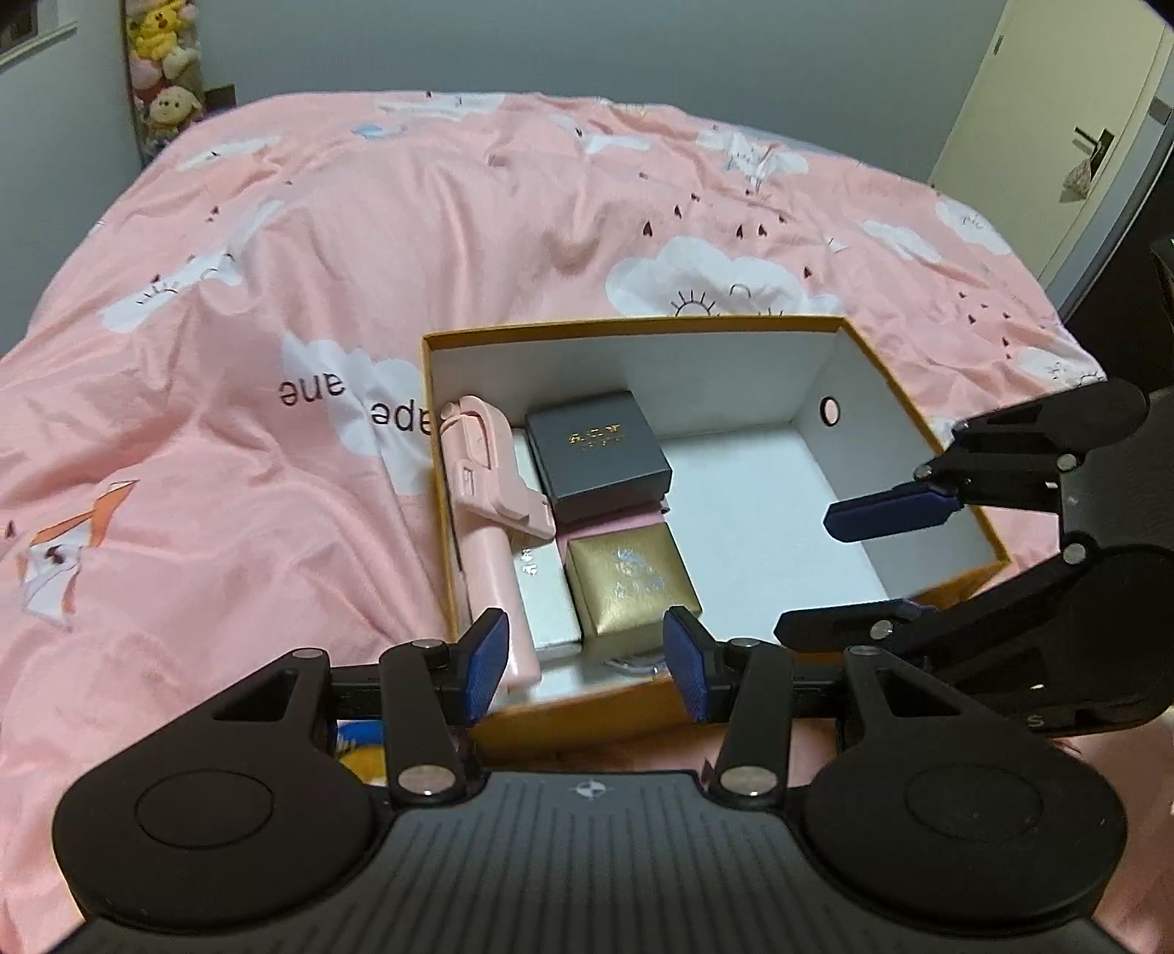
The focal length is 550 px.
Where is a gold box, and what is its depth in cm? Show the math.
Position in the image: (630, 579)
Edge pixels: (621, 531), (646, 651)
Apparent span = √((646 - 621)² + (651 - 531)²) = 123 px
True span ≈ 6.7 cm
Depth = focal length × true span / apparent span = 550 × 6.7 / 123 = 30.0 cm
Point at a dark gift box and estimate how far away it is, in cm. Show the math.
Position in the image: (599, 456)
Edge pixels: (538, 477), (657, 440)
Apparent span = √((657 - 538)² + (477 - 440)²) = 125 px
True span ≈ 7.7 cm
Depth = focal length × true span / apparent span = 550 × 7.7 / 125 = 33.9 cm
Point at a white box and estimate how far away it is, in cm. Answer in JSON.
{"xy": [547, 595], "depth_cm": 29.8}
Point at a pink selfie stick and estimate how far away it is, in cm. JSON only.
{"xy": [481, 500], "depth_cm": 27.5}
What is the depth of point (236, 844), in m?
0.041
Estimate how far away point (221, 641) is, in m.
0.220
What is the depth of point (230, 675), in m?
0.211
